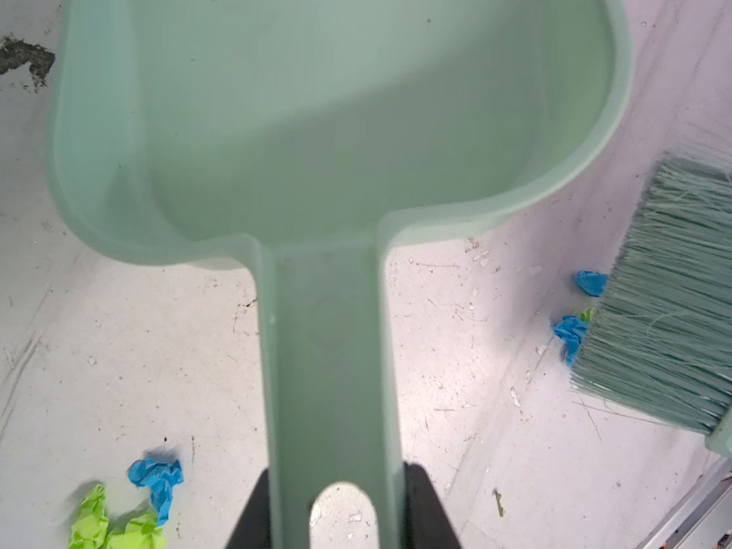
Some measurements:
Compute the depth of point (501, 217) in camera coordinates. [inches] 3.4 in.
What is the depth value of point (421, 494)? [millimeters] 77 mm.
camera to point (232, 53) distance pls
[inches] 5.2 in.
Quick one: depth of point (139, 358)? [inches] 9.0 in.
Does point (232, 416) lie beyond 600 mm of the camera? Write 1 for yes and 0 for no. 0
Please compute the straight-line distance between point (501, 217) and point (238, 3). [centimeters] 10.8 cm.
